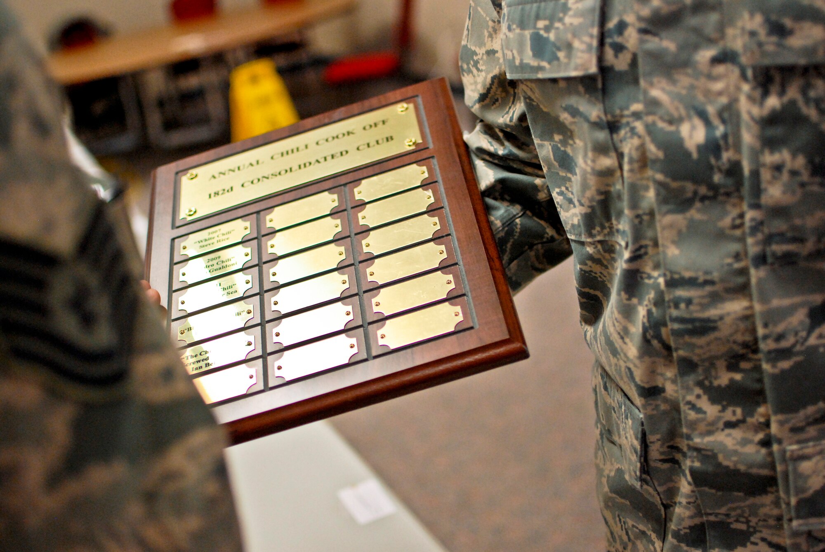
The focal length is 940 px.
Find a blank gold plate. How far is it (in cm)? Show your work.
Pixel: (315, 358)
Endpoints: (271, 372), (357, 344)
Size in pixels = √((357 - 271)² + (372 - 344)²) = 90 px
Physical size ≈ 6.1 cm
Depth = focal length × physical size / size in pixels = 940 × 6.1 / 90 = 63.7 cm
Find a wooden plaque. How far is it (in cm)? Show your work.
Pixel: (331, 264)
Endpoints: (169, 313), (486, 217)
Size in pixels = √((486 - 169)² + (313 - 217)²) = 331 px
Physical size ≈ 24.0 cm
Depth = focal length × physical size / size in pixels = 940 × 24.0 / 331 = 68.2 cm
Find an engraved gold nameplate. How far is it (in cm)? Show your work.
Pixel: (297, 160)
Endpoints: (180, 198), (417, 121)
Size in pixels = √((417 - 180)² + (198 - 121)²) = 249 px
Physical size ≈ 20.2 cm
Depth = focal length × physical size / size in pixels = 940 × 20.2 / 249 = 76.3 cm
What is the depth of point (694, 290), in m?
0.53
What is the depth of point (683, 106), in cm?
51.3
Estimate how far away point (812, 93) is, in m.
0.49
